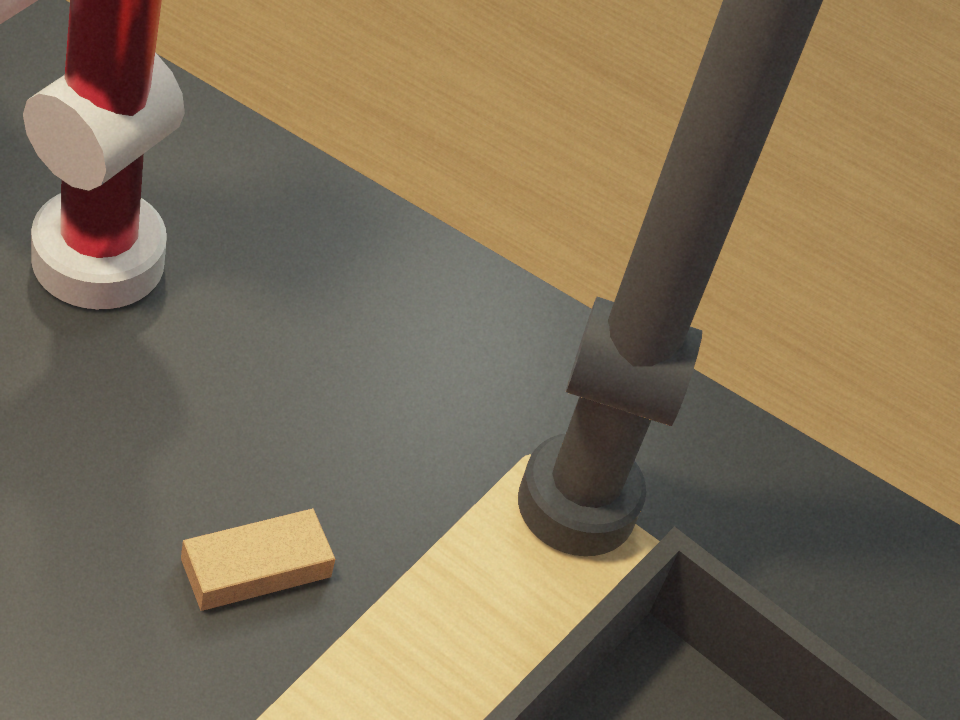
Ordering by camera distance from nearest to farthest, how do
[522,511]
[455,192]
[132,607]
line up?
1. [132,607]
2. [522,511]
3. [455,192]

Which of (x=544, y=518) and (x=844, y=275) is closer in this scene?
(x=544, y=518)

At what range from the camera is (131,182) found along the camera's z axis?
47.34 inches

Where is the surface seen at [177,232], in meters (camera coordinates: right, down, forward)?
(-0.216, -0.091, 1.318)

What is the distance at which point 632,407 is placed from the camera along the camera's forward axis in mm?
1096

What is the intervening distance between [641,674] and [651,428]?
0.657 ft

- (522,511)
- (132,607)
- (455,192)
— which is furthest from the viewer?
(455,192)

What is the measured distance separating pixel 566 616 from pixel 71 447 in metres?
0.334

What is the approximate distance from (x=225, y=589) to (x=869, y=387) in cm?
162.3

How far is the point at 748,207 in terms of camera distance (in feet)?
9.075

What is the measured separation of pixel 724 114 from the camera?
94.6 centimetres

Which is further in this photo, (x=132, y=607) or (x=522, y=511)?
(x=522, y=511)

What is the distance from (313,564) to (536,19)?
194.8 centimetres

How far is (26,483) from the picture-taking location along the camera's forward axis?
116.0cm

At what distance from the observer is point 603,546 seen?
119.4 cm

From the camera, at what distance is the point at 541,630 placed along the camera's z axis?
1161mm

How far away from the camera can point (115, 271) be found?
1238 mm

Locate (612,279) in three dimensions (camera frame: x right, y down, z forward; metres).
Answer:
(0.188, -0.114, 2.618)

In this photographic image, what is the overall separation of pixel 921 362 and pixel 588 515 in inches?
61.15

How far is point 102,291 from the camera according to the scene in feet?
4.073

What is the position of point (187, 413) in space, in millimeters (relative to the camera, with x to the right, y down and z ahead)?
(-193, 35, 1218)

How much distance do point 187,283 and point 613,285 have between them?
1.380m
